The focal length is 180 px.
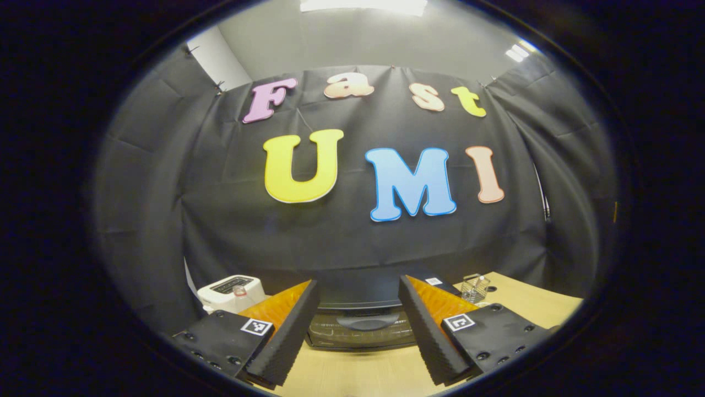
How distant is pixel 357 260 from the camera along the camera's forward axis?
62.8 cm

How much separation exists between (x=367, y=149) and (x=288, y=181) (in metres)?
0.350

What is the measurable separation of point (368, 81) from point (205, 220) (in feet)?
3.865

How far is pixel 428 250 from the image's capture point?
0.614 meters

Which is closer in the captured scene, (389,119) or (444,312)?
(444,312)

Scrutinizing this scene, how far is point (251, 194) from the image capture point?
64.4 centimetres

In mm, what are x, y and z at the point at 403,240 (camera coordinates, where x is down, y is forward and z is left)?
(162, 627, -191)

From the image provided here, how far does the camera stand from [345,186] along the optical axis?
66.6 centimetres

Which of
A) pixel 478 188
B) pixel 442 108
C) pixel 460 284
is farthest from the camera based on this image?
pixel 442 108

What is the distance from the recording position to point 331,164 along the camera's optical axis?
2.201 ft

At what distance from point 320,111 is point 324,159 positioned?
0.314 metres

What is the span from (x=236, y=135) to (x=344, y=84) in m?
0.667

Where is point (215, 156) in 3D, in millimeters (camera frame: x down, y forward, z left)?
(-269, 673, 702)

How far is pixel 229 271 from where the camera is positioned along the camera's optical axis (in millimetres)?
622

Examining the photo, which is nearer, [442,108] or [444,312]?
[444,312]

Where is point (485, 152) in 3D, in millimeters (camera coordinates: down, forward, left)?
(-292, 683, -685)

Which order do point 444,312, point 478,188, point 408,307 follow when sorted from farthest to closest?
1. point 478,188
2. point 408,307
3. point 444,312

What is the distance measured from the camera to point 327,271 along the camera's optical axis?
62.6cm

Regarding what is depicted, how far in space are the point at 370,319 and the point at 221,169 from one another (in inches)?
35.05

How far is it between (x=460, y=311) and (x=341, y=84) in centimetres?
109.9

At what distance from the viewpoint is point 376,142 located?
0.698m

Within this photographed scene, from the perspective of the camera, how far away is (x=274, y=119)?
73.4 cm

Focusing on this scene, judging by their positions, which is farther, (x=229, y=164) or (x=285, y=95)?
(x=285, y=95)
